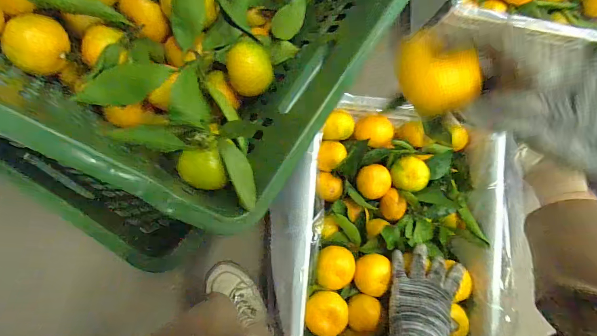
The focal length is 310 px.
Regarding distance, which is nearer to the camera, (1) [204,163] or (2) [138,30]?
(1) [204,163]

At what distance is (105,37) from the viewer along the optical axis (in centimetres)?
34.2

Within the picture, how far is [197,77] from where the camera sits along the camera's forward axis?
1.187 feet

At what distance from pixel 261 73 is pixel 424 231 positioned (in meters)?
0.369

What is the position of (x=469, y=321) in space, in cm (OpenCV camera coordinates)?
(26.1, 23.4, 48.0)

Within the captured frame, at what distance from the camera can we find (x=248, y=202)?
0.295 meters

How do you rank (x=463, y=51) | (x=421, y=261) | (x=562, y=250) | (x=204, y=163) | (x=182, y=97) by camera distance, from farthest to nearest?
(x=562, y=250) > (x=421, y=261) > (x=182, y=97) > (x=204, y=163) > (x=463, y=51)

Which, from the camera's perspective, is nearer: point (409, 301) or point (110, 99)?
point (110, 99)

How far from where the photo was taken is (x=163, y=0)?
341mm

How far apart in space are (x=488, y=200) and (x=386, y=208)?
0.152 metres

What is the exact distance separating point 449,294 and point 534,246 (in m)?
0.229

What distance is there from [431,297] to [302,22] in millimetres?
405

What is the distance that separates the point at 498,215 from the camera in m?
0.479

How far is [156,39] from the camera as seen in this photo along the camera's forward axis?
14.40 inches

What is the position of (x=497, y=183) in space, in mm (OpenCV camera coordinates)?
(304, 24, 480)

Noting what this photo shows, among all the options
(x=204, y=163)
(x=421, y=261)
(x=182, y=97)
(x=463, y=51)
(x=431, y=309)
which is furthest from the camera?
(x=421, y=261)

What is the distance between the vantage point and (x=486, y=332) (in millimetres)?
472

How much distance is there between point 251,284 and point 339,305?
0.189 m

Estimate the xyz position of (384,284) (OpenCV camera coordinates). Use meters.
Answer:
(0.127, 0.173, 0.465)

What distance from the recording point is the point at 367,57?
1.072 feet

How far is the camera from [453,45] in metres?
0.226

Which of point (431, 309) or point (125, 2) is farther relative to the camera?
point (431, 309)

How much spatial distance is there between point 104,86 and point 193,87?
9.5cm
